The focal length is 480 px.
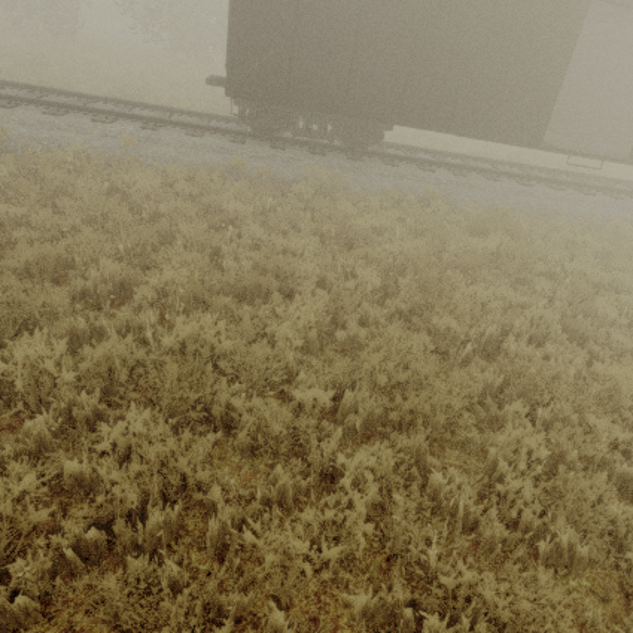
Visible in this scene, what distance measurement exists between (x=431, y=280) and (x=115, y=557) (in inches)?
192

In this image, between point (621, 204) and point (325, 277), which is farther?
point (621, 204)

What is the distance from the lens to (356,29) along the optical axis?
385 inches

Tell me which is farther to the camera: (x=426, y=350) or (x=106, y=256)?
(x=106, y=256)

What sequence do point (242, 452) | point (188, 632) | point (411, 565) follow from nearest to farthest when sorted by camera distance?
point (188, 632), point (411, 565), point (242, 452)

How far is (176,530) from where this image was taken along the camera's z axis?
3856 mm

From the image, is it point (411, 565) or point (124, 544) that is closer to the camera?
point (124, 544)

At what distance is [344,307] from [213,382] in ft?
7.37

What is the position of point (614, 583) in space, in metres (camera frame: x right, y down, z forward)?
(2.37, 2.10, 3.72)

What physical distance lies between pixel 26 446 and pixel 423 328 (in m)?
4.46

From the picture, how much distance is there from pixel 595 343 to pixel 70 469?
670 cm

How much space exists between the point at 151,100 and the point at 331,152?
6.79 meters

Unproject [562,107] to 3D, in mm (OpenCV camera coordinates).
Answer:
(8071, -6852, 14346)

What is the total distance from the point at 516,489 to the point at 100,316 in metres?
4.93

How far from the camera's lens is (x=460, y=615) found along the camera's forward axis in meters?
3.45

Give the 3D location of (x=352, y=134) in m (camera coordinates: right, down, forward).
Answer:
(0.95, -4.70, 11.89)

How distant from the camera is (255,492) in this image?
4.05m

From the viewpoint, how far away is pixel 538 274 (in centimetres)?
891

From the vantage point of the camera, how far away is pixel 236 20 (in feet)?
31.5

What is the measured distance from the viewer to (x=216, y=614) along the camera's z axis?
3370mm

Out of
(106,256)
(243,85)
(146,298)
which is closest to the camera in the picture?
(146,298)

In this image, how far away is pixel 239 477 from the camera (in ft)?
14.2

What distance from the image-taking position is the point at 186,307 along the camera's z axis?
18.9 feet
